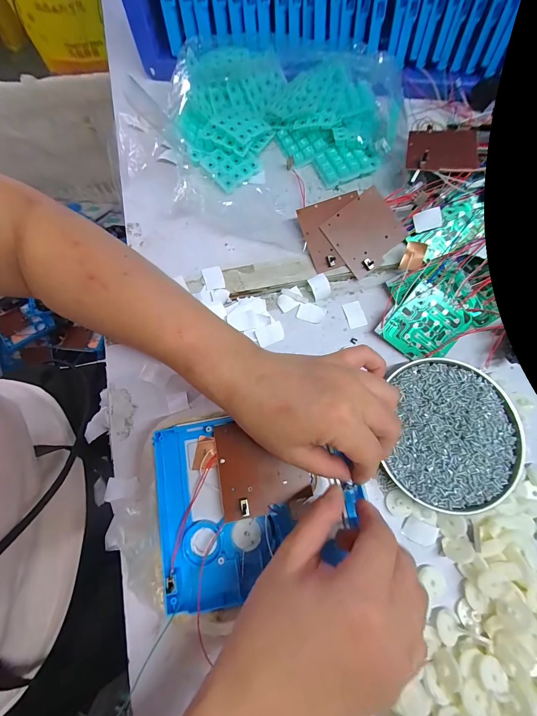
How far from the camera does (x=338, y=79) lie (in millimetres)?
346

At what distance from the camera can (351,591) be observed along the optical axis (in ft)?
0.484

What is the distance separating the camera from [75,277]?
0.216 m

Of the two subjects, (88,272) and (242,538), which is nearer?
(88,272)

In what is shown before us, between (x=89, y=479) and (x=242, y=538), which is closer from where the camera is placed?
(x=242, y=538)

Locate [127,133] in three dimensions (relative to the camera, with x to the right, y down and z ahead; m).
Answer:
(-0.155, -0.247, 0.325)

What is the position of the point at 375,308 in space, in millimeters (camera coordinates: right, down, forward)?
(119, -55, 329)

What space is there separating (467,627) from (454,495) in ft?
0.338

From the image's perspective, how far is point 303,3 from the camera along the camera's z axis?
0.347 m

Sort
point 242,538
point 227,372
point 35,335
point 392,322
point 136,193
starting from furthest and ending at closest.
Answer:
point 35,335 → point 136,193 → point 392,322 → point 242,538 → point 227,372

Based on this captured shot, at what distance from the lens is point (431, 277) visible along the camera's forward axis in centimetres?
30.6

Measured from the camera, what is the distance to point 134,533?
0.775 feet

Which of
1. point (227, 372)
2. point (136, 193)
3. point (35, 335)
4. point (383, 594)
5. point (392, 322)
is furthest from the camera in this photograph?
point (35, 335)

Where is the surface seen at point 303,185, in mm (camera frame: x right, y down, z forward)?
(44, -215, 367)

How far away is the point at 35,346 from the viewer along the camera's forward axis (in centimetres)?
81.9

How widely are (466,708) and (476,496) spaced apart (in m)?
0.150

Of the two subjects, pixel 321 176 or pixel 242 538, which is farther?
pixel 321 176

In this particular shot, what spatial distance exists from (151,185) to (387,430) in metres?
0.369

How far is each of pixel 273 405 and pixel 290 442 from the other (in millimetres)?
29

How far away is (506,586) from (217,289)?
367 mm

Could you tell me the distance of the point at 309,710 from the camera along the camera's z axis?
134mm

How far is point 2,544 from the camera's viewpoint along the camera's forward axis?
18.7 cm

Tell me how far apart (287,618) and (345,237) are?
328 millimetres
